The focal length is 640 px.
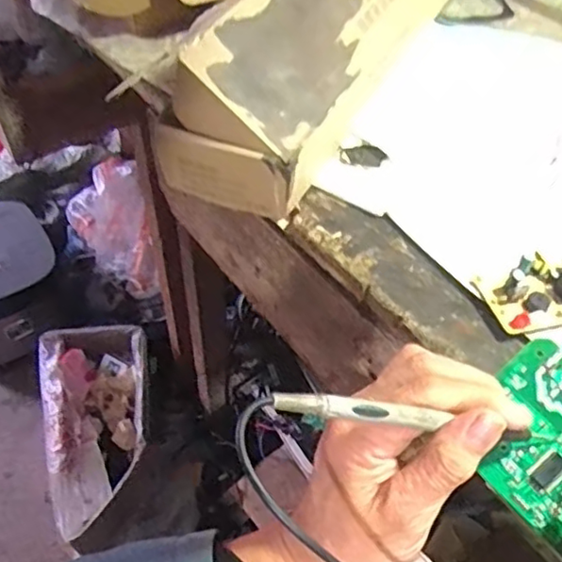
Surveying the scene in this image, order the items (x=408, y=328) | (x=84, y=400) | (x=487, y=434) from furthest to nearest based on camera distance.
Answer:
(x=84, y=400) → (x=408, y=328) → (x=487, y=434)

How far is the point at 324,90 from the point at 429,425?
0.271m

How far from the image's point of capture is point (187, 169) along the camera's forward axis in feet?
1.460

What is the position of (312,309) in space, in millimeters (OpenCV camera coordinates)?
(28, 25, 553)

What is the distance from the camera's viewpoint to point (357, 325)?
19.38 inches

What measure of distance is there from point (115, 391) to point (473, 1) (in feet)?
2.740

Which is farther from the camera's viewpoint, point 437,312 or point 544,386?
point 437,312

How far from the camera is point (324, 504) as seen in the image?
30.0cm

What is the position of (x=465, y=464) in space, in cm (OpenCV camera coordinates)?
(8.1, 8.1, 27.8)

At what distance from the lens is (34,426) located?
124.9cm

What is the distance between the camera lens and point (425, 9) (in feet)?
2.002

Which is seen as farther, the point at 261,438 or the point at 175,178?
the point at 261,438

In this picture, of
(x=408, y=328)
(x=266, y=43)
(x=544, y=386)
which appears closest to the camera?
(x=544, y=386)

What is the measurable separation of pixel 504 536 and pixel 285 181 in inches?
11.42

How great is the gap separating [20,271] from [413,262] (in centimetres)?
94.6

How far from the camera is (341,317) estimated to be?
1.671 ft

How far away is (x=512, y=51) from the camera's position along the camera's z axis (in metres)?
0.599

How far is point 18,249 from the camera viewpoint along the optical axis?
1.255m

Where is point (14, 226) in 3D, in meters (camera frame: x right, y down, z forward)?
(-0.533, -0.108, 1.271)

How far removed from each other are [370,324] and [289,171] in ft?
0.455

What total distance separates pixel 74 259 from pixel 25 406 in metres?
0.329

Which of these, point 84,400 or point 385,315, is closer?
point 385,315

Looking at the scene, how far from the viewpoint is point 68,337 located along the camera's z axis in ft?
3.761
